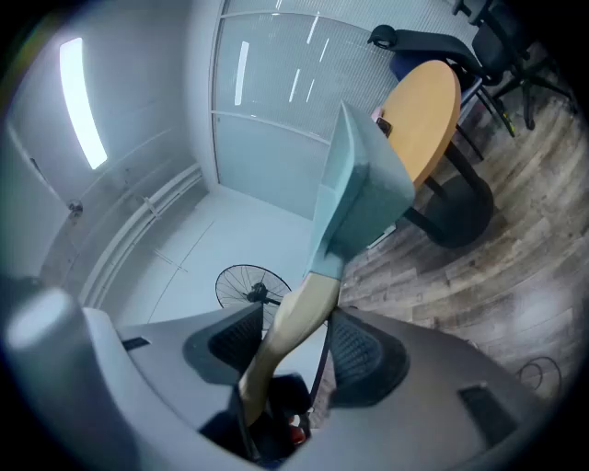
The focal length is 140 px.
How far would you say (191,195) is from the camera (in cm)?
202.1

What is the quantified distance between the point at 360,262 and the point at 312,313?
1.88 meters

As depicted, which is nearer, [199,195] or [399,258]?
[399,258]

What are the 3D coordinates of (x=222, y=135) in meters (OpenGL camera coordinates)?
(-0.893, 1.202, -1.377)

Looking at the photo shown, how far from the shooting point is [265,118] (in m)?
1.15

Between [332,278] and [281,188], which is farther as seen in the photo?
[281,188]

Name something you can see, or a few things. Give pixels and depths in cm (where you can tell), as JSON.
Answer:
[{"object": "pan", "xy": [360, 193]}, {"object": "handle", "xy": [295, 322], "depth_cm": 7.7}]

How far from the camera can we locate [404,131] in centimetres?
34.3

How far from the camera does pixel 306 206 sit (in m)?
1.91

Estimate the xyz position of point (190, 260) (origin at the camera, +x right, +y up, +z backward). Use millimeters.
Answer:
(-1340, -343, -1509)

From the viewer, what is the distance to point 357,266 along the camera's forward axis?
1764 millimetres

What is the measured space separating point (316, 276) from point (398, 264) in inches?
53.91

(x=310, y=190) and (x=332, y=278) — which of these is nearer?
(x=332, y=278)

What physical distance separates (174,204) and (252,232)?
153.6 centimetres

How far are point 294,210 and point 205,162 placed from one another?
1.51 meters

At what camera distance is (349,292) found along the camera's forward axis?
1674 mm

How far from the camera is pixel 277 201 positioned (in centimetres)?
199.1

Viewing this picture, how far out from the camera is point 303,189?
5.632 ft
